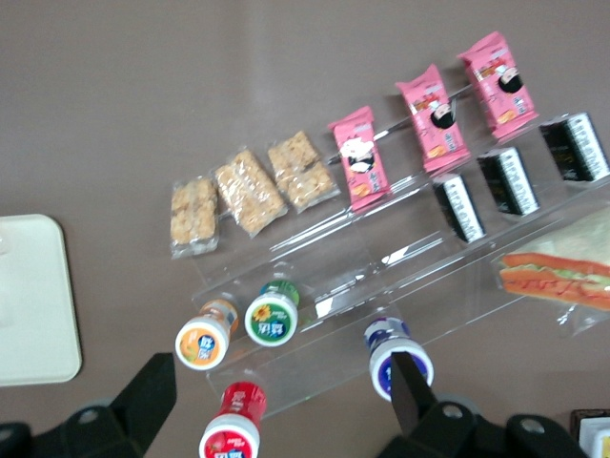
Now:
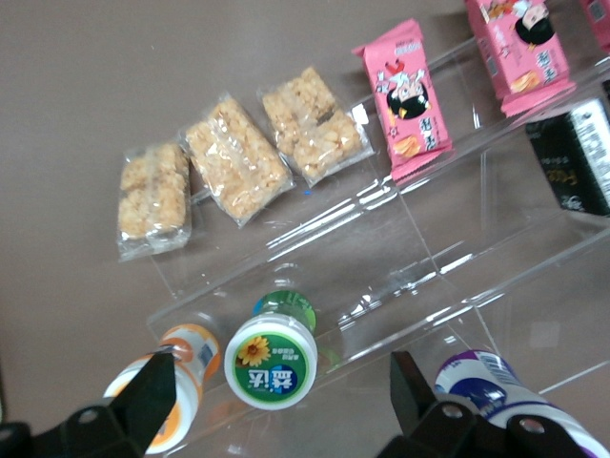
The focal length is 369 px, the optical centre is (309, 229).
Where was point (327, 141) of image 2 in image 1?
[310, 184]
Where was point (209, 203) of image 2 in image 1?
[229, 219]
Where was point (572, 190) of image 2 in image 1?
[452, 224]
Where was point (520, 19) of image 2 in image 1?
[433, 113]
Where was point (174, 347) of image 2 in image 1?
[212, 311]
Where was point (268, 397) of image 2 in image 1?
[269, 338]
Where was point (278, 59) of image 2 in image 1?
[279, 122]
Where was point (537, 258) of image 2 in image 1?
[453, 262]
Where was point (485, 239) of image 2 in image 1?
[418, 248]
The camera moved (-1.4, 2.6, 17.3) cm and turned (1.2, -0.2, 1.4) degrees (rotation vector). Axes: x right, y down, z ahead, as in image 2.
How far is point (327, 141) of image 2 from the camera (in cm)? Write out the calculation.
Match in image 1: (310, 184)
Lens distortion: small
Without the rotation = (310, 184) rotated by (-1.2, 0.2, -1.4) degrees = (310, 192)
Shift in y = 192 - 141 = 51 px
Pixels from centre = 192 - 229 = -37 px
Depth = (focal length * move down - pixels from centre * move ahead) / shift = (369 * 2.6 - (-37) * 17.3) / 51 = (959.4 - (-640.1)) / 51 = 1599.5 / 51 = 31.4 cm
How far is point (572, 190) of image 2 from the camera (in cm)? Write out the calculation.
Match in image 1: (452, 224)
Lens distortion: small
Without the rotation = (452, 224) rotated by (-1.2, 0.2, -1.4) degrees = (453, 228)
Shift in x = 453 - 572 = -119 px
Pixels from centre = 453 - 309 = 144 px
Depth = (focal length * move right - pixels from centre * move ahead) / shift = (369 * (-1.4) - 144 * 17.3) / (-119) = (-516.6 - 2491.2) / (-119) = -3007.8 / (-119) = 25.3 cm
